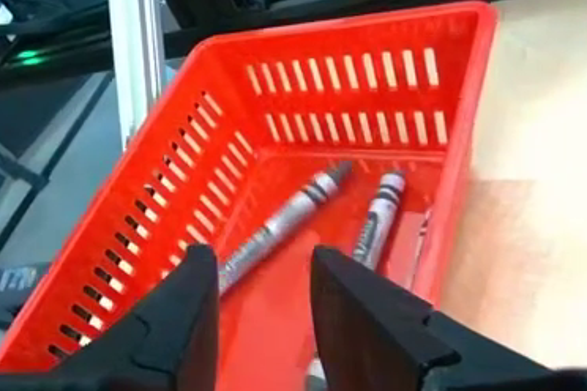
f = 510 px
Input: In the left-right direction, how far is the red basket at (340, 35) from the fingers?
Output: right 3.1 cm
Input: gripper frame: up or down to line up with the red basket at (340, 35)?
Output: up
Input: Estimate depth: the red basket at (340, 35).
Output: approximately 18.1 cm
